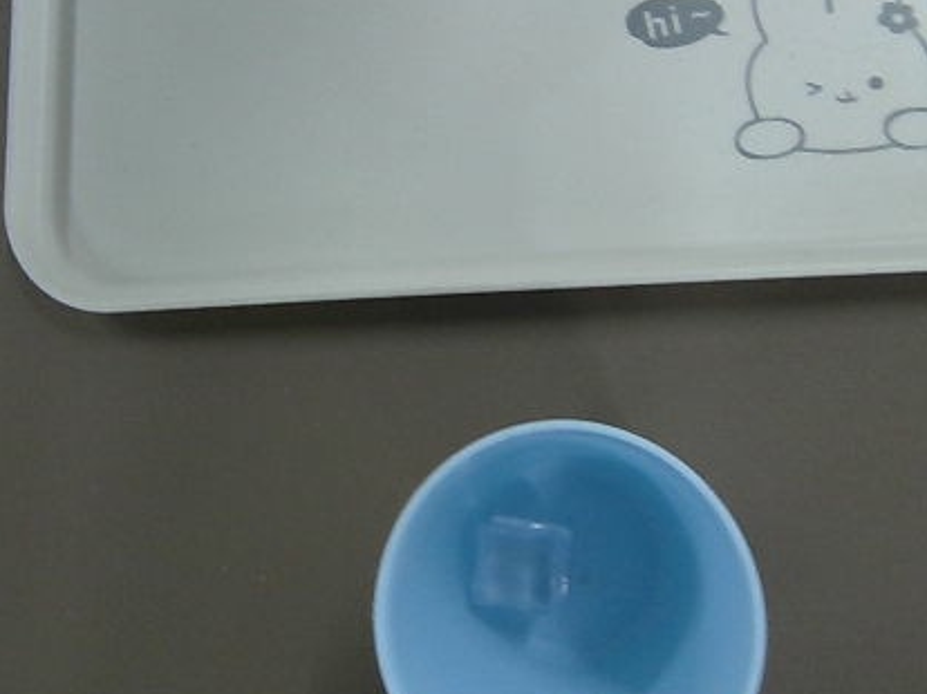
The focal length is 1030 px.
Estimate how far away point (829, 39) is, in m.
0.301
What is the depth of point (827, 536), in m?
0.278
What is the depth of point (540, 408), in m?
0.293
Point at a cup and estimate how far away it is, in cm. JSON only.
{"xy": [654, 596], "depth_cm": 26.5}
